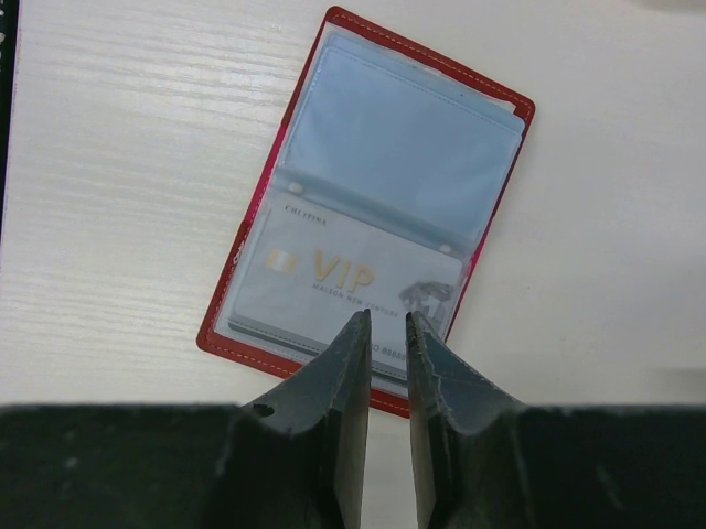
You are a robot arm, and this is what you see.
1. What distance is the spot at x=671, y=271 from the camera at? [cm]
~23.0cm.
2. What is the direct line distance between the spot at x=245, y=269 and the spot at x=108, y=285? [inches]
~2.2in.
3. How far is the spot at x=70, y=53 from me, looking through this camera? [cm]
~20.0cm.
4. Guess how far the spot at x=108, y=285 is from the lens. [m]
~0.205m.
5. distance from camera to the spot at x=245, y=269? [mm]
~202mm.
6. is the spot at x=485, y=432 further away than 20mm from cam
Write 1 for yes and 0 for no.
1
